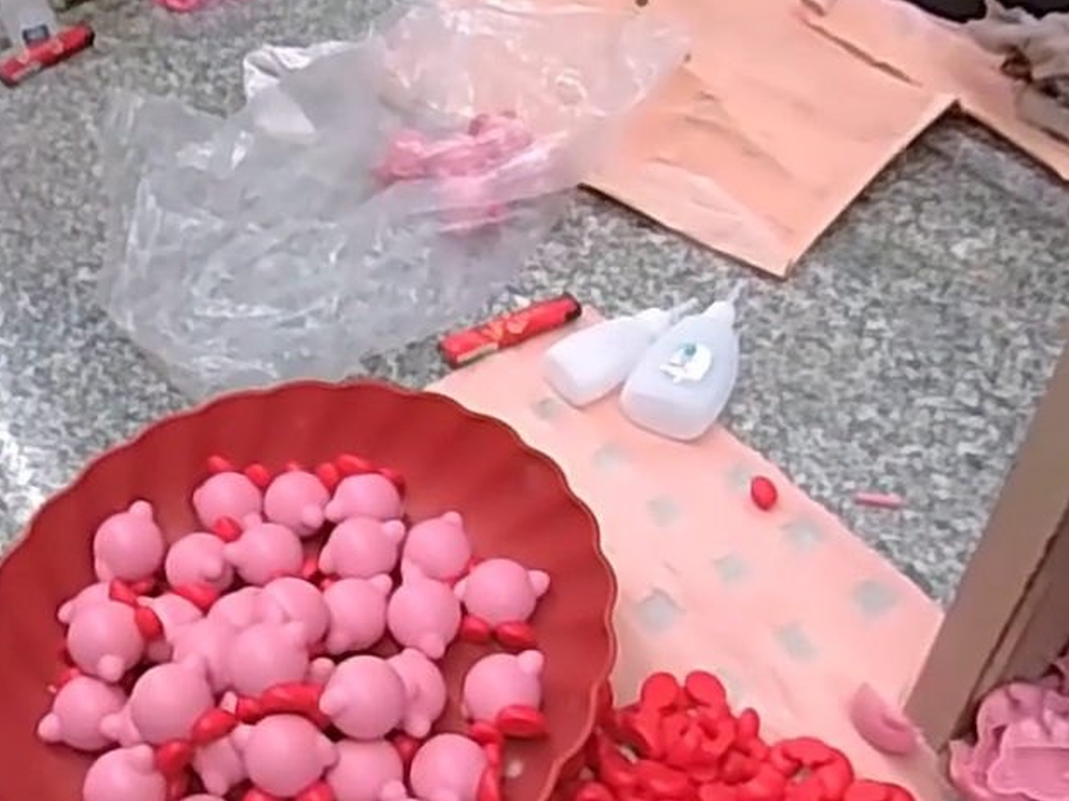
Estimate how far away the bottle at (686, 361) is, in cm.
55.7
